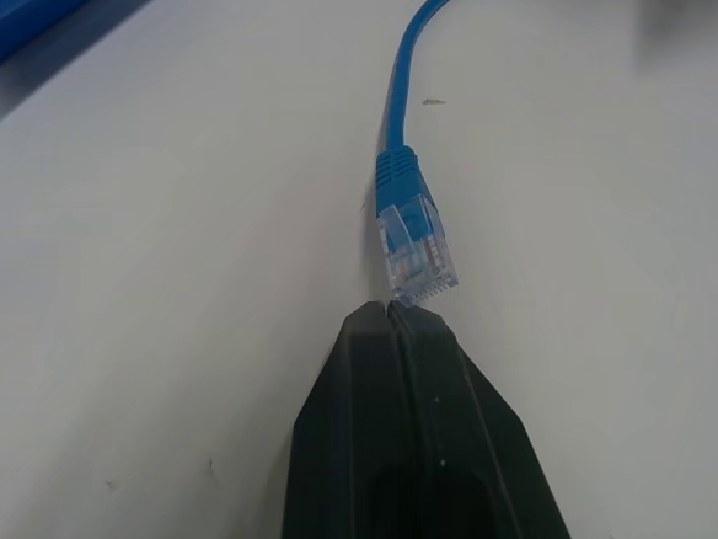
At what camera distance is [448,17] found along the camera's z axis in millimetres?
170

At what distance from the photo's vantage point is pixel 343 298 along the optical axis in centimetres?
11.1

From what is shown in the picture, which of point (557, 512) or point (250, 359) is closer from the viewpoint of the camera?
point (557, 512)

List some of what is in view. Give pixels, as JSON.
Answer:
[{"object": "small clear plug", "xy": [416, 250]}]

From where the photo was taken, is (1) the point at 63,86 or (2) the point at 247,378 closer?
(2) the point at 247,378

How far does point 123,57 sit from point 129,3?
3.1 centimetres

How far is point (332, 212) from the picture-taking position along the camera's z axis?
12.4cm

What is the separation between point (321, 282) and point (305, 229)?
16 millimetres

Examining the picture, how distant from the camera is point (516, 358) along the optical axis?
102mm

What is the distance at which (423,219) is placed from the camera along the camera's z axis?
0.331 ft

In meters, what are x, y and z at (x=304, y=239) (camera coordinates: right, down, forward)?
(-0.013, -0.007, 0.119)

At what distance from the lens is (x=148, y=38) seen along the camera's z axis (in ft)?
0.542

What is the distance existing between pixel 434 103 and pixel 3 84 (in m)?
0.136

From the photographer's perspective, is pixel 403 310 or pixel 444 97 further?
pixel 444 97

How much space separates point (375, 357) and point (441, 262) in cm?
3.0

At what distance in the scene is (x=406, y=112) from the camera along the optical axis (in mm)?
144

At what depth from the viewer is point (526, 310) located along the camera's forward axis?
0.108 meters

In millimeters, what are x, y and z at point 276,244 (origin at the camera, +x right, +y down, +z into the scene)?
(-20, -6, 118)
